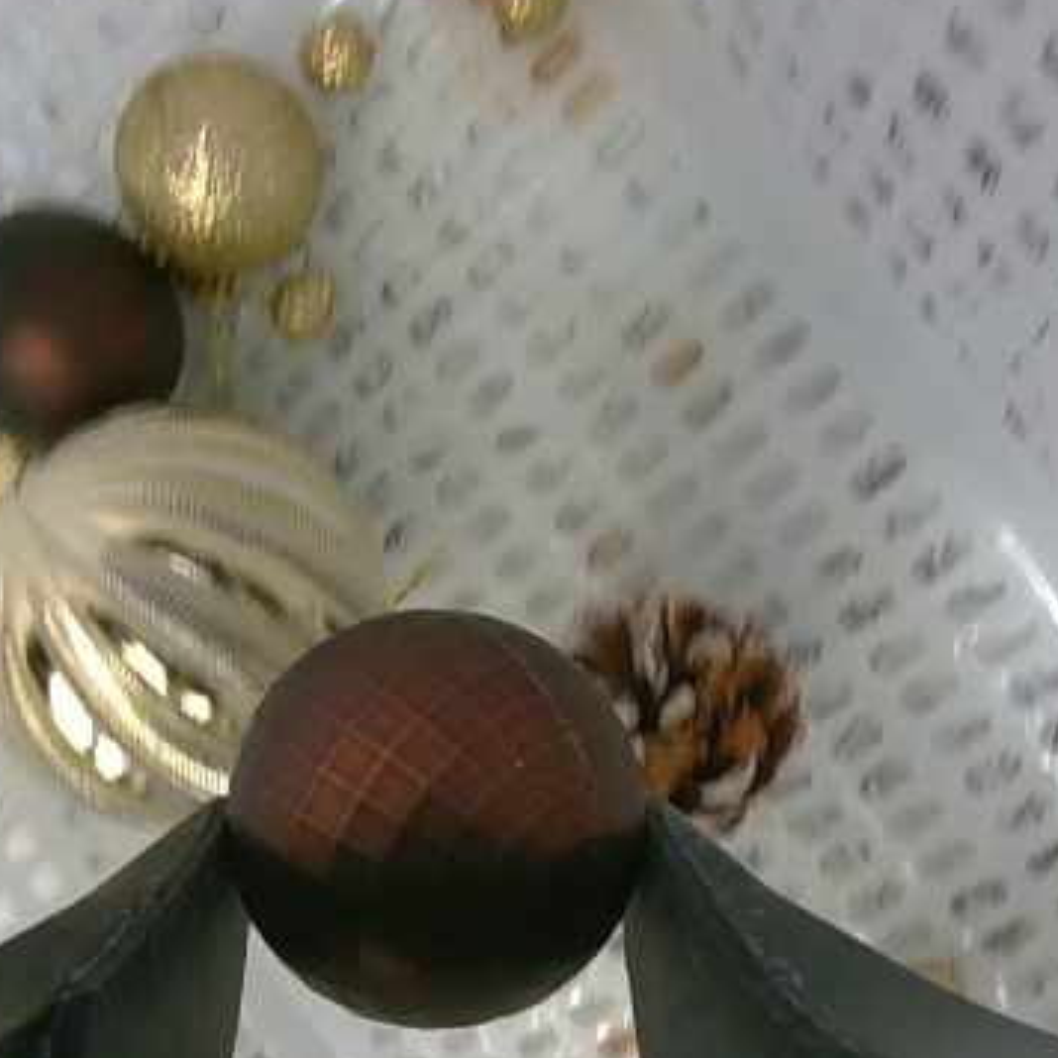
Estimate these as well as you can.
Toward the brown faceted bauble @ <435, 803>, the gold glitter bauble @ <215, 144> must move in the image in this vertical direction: down.
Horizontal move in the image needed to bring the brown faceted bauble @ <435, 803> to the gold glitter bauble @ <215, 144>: left.
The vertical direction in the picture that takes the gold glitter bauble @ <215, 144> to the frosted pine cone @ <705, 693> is down.
